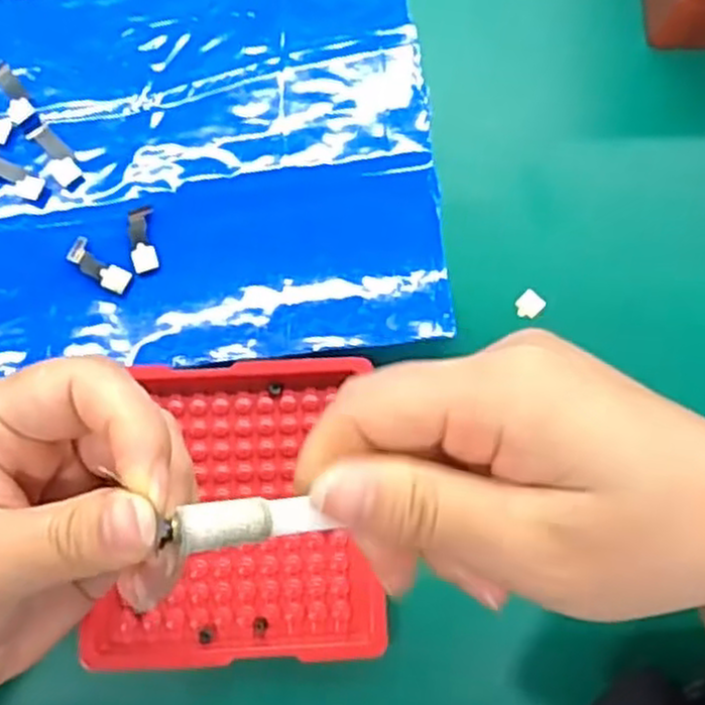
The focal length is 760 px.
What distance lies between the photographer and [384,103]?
29.5 cm

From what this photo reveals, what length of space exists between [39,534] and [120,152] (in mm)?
171

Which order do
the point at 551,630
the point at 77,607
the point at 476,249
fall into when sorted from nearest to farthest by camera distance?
the point at 77,607, the point at 551,630, the point at 476,249

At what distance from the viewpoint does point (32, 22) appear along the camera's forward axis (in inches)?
11.81

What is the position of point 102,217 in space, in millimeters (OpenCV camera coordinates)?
(-94, -50, 285)

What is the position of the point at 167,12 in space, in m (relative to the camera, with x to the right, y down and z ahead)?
(-0.073, -0.133, 0.303)

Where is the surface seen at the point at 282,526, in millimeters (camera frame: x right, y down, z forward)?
(-16, 40, 174)

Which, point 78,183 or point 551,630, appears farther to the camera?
point 78,183

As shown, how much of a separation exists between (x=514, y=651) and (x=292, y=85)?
22.3 cm

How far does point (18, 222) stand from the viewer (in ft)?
0.93

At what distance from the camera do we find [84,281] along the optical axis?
0.28 meters

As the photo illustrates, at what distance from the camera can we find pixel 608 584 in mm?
165

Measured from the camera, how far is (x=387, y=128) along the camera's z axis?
0.29m

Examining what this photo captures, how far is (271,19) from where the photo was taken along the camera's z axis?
0.994 feet

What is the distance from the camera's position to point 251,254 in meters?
0.28

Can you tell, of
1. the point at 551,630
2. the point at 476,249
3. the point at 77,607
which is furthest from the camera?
the point at 476,249

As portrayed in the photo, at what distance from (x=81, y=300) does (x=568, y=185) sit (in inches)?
7.42

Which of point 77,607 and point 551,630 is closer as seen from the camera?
point 77,607

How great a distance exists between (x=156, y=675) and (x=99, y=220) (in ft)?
0.54

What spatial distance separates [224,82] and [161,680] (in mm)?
218

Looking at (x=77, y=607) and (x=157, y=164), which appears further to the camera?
(x=157, y=164)

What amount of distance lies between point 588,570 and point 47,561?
0.388 ft

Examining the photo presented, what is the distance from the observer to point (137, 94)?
29.5cm
